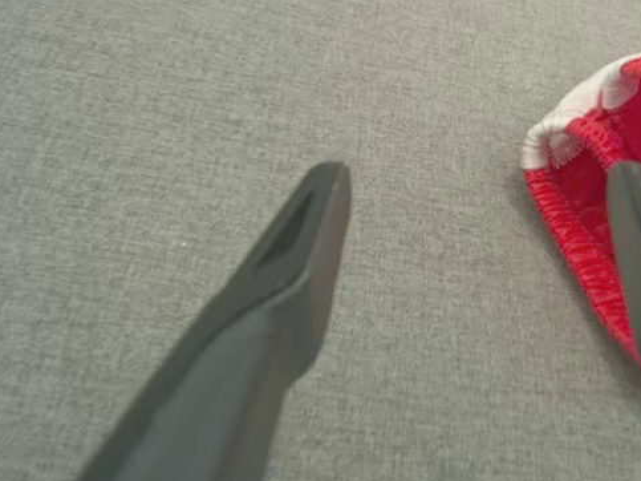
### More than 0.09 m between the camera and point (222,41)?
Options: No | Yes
Yes

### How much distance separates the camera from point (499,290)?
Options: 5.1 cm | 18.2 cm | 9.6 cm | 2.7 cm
18.2 cm

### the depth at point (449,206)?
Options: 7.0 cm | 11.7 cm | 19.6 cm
19.6 cm

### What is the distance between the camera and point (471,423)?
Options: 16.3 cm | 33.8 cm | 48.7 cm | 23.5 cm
16.3 cm

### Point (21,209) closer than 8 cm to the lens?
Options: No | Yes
No

